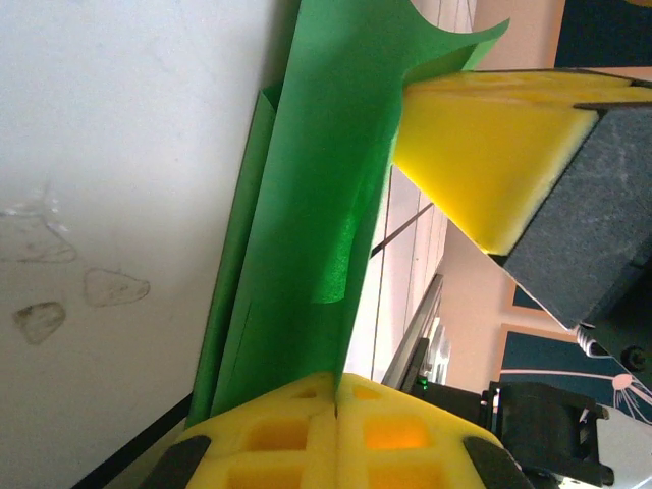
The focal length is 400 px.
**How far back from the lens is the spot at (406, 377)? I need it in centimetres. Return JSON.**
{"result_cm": 37.7}

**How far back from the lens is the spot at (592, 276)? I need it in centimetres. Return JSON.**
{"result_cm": 9.4}

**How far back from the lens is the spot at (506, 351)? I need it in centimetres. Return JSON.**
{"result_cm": 65.4}

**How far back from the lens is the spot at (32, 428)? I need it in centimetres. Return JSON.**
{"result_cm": 4.7}

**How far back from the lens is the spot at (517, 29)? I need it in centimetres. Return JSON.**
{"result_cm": 54.2}

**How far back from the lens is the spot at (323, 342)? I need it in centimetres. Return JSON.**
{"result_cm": 9.4}

